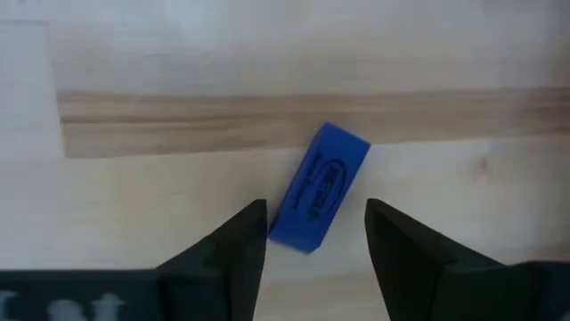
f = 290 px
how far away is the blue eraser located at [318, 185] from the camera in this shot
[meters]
0.103
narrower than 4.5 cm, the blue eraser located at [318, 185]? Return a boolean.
True
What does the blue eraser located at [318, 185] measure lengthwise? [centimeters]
4.7
